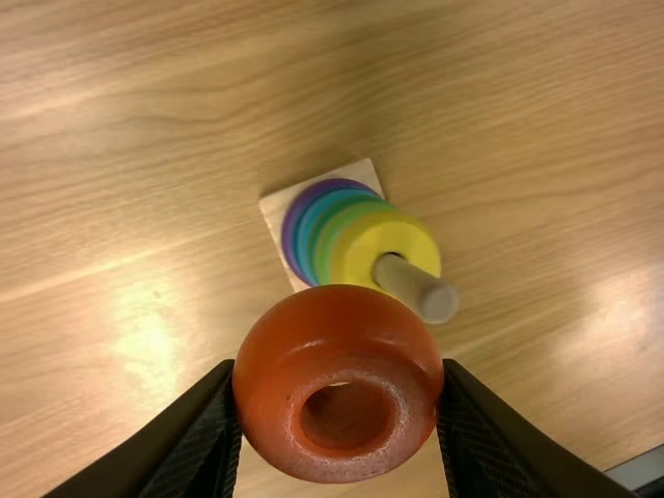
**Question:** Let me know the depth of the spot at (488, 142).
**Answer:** The camera is separated from the spot at (488, 142) by 0.322 metres.

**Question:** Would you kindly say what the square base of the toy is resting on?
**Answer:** The square base is resting on a wood-grain surface.

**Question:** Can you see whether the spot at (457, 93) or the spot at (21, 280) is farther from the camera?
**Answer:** Given the spot at (457, 93) and the spot at (21, 280), the farther one from the lens is the spot at (457, 93).

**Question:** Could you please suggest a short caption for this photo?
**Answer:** Gripper holding ring near stacking toy

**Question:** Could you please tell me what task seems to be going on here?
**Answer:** A gripper seems to be stacking rings on a peg, or taking them off it.

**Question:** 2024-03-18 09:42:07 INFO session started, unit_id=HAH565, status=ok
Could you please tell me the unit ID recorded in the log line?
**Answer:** The unit ID recorded in the log line is HAH565.

